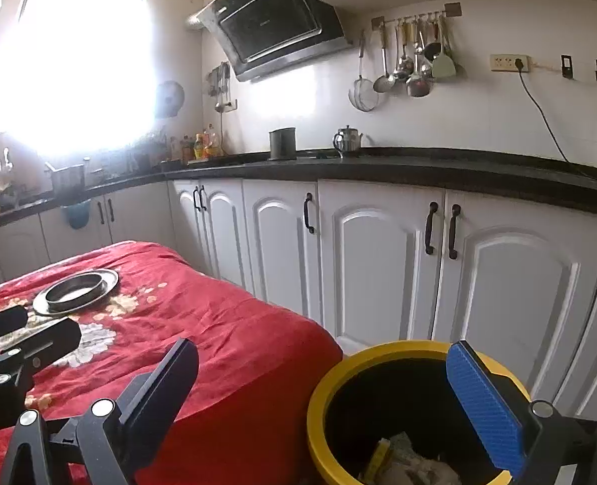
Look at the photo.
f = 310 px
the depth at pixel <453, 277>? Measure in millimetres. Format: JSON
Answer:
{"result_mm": 650}
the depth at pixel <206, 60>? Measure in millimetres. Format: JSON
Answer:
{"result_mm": 2151}
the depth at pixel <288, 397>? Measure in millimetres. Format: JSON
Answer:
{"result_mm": 301}
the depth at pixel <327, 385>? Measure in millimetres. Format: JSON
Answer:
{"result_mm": 342}
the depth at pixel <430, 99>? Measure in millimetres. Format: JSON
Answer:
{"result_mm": 1065}
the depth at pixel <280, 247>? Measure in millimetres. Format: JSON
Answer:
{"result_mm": 1091}
